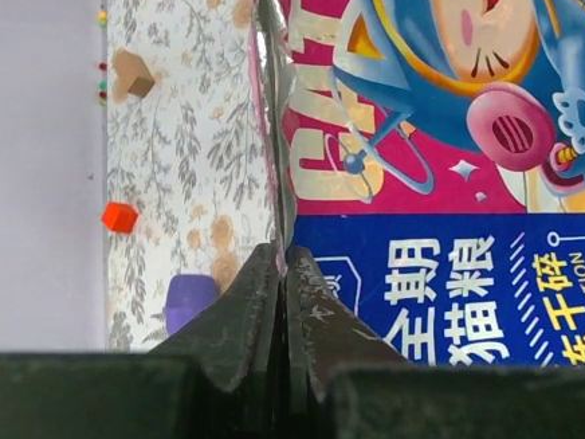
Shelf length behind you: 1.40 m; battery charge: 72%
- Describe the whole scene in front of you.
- A large pink and blue bag with a cartoon character and Chinese writing fills the right side, and my dark gripper fingers reach up at its edge. To the left is a white surface with a leaf and flower pattern, holding a brown block, a red-orange block and a purple object. A plain pale grey area runs down the far left.
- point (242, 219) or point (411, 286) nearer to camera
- point (411, 286)
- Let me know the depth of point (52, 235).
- 636 millimeters
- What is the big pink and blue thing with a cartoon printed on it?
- A bag of cat food
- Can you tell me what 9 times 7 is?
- 63
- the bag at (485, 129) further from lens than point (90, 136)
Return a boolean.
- false
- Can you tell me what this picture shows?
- My dark gripper is at the edge of a colourful cat food bag on a floral-patterned surface, with a few small objects lying nearby.
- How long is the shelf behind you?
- 1.40 m
